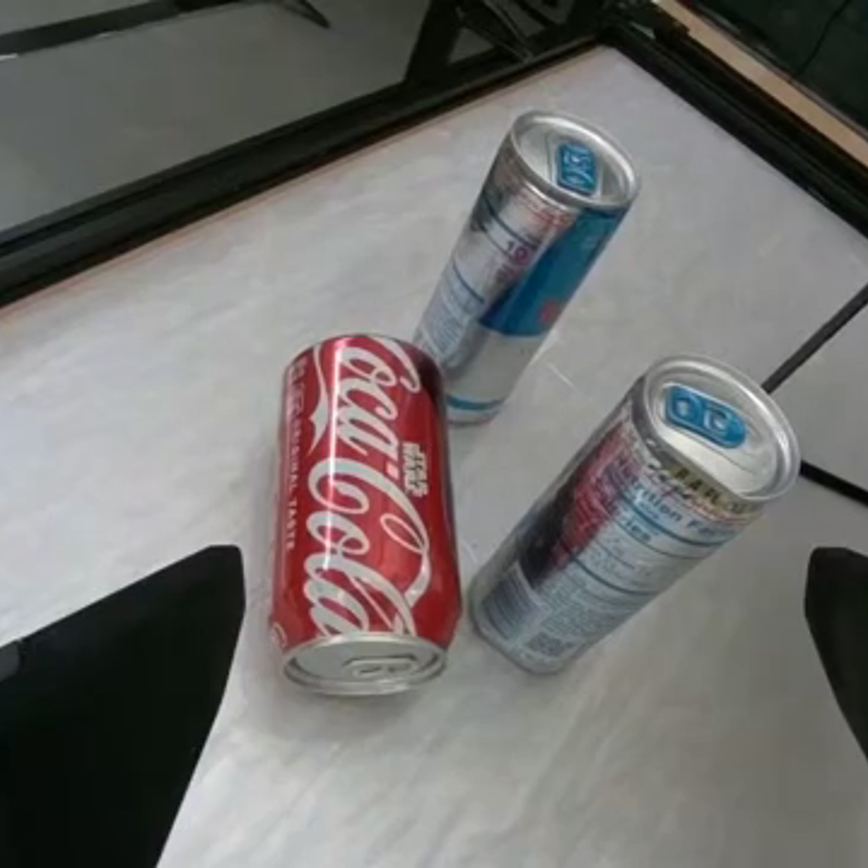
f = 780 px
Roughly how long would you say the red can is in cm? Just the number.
12.7
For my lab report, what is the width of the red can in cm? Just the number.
5.7
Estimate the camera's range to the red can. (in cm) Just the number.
24.8
